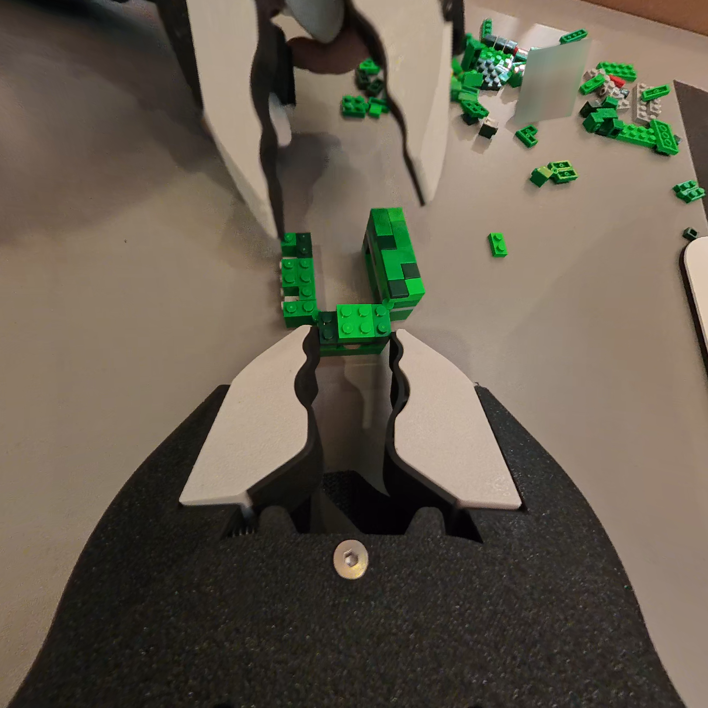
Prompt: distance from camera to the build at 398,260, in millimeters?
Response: Approximately 139 mm

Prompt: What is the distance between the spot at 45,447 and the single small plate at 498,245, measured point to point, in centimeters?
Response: Approximately 25.1 cm

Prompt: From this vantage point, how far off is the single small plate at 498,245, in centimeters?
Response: Approximately 18.3 cm

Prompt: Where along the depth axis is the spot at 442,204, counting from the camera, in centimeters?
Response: Approximately 19.6 cm

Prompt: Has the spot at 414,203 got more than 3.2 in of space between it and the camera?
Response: Yep

